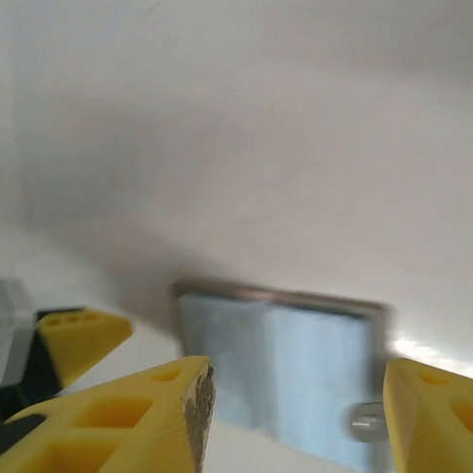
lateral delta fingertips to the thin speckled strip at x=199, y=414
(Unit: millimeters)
22 to the left
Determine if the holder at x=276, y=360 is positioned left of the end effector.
yes
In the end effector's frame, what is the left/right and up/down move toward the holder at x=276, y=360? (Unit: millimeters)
13 to the left, 104 down
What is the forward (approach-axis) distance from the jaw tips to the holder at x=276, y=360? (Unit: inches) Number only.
4.4
